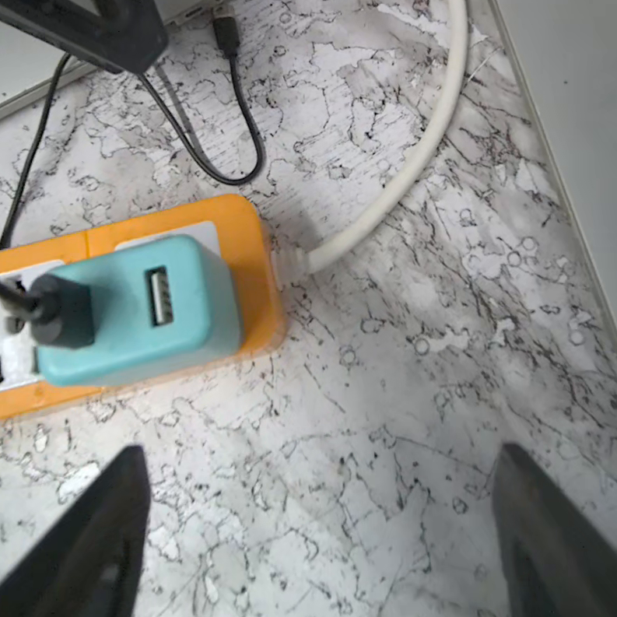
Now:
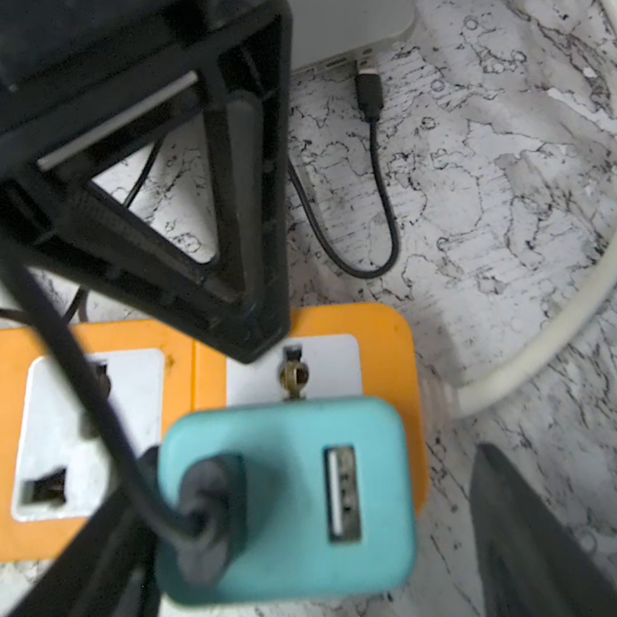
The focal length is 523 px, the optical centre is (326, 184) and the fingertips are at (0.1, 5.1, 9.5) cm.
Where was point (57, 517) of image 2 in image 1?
out of view
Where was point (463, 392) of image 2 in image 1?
[314, 252]
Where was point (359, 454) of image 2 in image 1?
[169, 270]
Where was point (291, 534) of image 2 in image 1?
[125, 325]
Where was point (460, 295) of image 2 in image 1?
[315, 184]
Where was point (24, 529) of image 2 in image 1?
out of view
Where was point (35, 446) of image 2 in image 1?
out of view
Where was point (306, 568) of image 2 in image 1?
[137, 344]
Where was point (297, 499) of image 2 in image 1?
[128, 304]
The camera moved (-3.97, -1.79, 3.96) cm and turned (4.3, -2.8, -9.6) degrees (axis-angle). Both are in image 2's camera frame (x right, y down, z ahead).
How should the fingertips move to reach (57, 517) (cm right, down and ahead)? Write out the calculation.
Match in image 1: out of view, so can't triangulate
Depth by eye ≈ 12.1 cm
Right of the camera ≈ -6.2 cm
Down from the camera ≈ 7.2 cm
Offset = (right, down, depth) - fingertips = (-6.2, 7.2, 12.1) - (0.1, 5.1, 9.5) = (-6.3, 2.1, 2.6) cm
Between the fingers? no
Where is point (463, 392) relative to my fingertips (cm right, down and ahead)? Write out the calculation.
Match in image 1: (314, 252)
Lens distortion: small
Without the rotation = (314, 252) rotated by (-4.3, 2.8, 9.6) degrees = (325, 291)
Parallax in x = 325 - 463 = -138 px
Pixels from centre = 325 - 326 = -1 px
Depth = (focal length · move right - pixels from centre · move ahead) / parallax = (523 · (-3.97) - (-1) · 3.96) / (-138) = (-2076.31 - (-3.96)) / (-138) = -2072.35 / (-138) = 15.0 cm
Right of the camera ≈ 4.0 cm
Down from the camera ≈ 5.6 cm
Offset = (right, down, depth) - fingertips = (4.0, 5.6, 15.0) - (0.1, 5.1, 9.5) = (3.9, 0.5, 5.5) cm
Between the fingers? no
